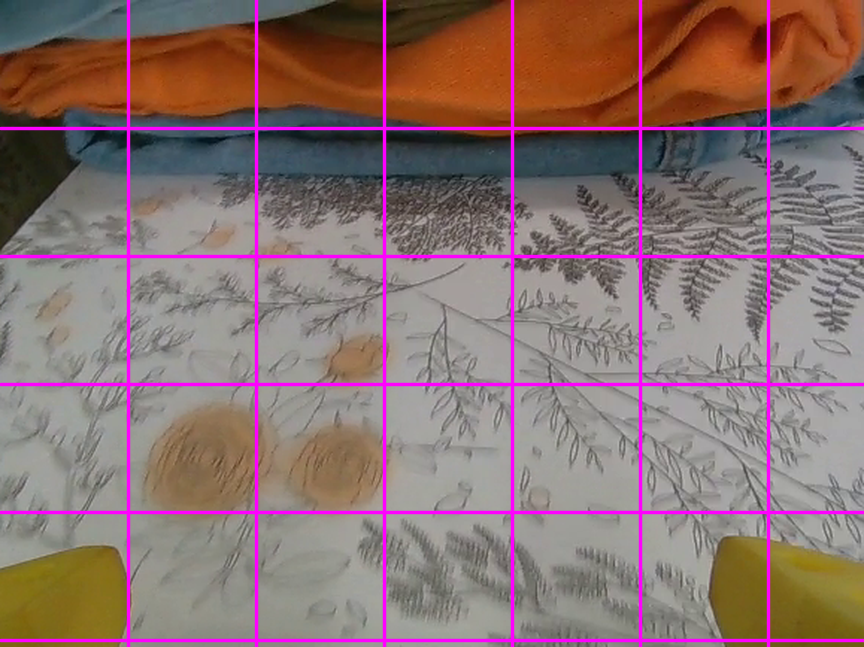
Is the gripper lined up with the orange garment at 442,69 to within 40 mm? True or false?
False
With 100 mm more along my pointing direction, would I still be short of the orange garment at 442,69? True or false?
True
